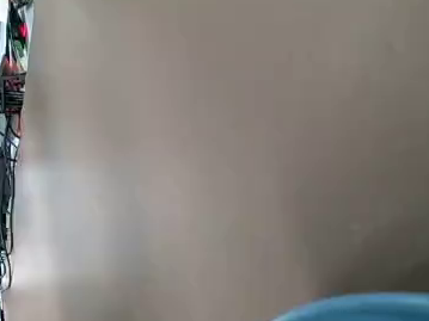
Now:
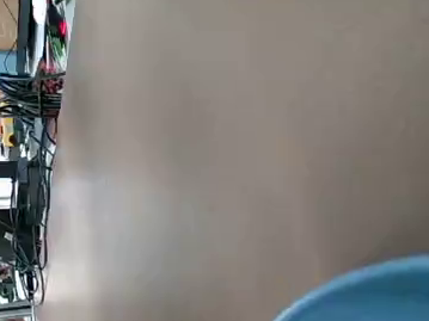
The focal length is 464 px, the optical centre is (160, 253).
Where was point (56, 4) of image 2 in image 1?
[17, 8]
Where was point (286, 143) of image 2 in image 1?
[175, 163]
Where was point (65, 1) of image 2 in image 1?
[25, 7]
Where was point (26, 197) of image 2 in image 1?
out of view
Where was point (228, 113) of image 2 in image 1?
[144, 136]
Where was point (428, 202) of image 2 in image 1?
[239, 209]
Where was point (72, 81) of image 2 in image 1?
[33, 83]
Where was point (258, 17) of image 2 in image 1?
[159, 70]
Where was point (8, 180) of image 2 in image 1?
out of view
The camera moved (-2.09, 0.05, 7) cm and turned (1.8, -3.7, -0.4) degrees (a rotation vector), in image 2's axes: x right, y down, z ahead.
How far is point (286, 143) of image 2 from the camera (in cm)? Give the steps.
Same point in image 1: (175, 163)
Lens distortion: small
Corrected for the turn = (175, 163) rotated by (-1.8, 3.7, 0.4) degrees = (206, 178)
Parallax in x = 206 - 286 = -80 px
Pixels from centre = 206 - 160 = 46 px
Depth = (focal length * move right - pixels from centre * move ahead) / parallax = (464 * (-2.09) - 46 * 7) / (-80) = (-969.76 - 322) / (-80) = -1291.76 / (-80) = 16.1 cm
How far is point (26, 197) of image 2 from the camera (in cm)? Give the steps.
Same point in image 1: out of view, so can't triangulate
Depth by eye ≈ 102.0 cm
